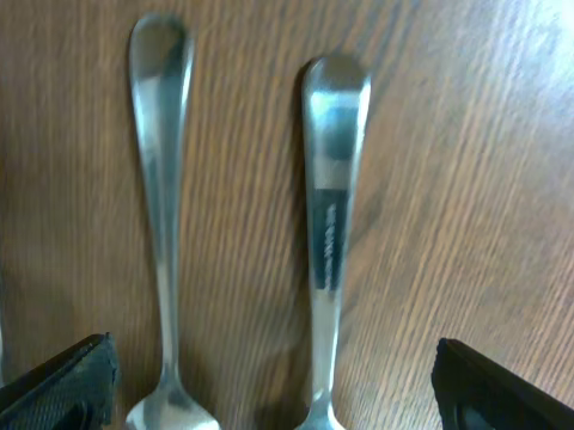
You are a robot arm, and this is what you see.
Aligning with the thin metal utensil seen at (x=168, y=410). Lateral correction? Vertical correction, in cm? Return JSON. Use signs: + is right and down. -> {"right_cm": -4.2, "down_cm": 6.8}
